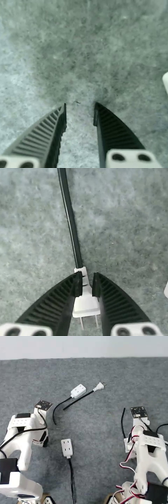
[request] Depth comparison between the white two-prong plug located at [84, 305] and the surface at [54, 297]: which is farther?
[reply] the white two-prong plug located at [84, 305]
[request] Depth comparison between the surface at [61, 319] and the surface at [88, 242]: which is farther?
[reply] the surface at [88, 242]
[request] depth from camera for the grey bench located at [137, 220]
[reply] 0.116m
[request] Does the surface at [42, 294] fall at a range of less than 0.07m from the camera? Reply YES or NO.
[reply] NO
